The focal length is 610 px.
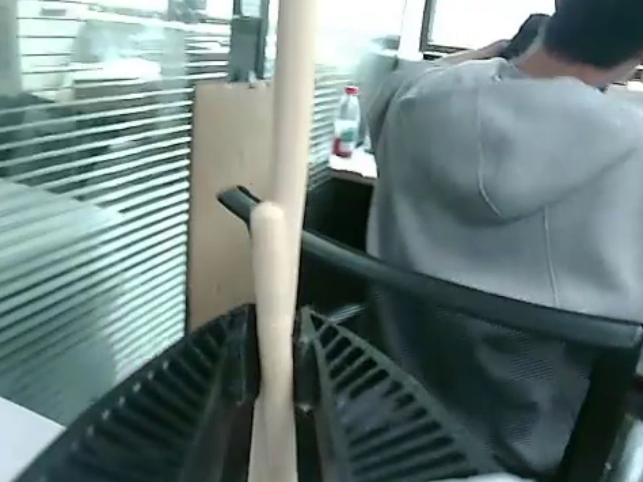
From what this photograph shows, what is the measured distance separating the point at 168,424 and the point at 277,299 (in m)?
0.04

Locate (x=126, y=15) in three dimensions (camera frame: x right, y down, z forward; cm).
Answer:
(-30.0, -34.7, 93.1)

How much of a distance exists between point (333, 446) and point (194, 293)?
1145mm

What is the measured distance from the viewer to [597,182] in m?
0.72

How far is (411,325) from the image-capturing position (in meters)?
0.72

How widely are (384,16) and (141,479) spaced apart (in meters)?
1.74

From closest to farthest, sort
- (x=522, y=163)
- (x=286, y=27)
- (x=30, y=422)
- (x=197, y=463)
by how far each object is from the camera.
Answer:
(x=197, y=463), (x=286, y=27), (x=30, y=422), (x=522, y=163)

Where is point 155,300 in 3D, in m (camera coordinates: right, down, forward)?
(-0.307, 0.110, 1.124)

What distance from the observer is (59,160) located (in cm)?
88.2

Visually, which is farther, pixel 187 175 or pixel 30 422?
pixel 187 175

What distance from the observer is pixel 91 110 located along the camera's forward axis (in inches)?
35.95

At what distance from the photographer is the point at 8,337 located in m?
0.86

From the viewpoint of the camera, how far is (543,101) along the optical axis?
2.430 feet

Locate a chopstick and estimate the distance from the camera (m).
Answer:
(296, 107), 0.118 m

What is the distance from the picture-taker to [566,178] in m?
0.73

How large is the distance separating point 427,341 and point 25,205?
1.900 ft

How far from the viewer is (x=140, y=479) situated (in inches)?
3.32

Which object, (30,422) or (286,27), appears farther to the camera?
(30,422)
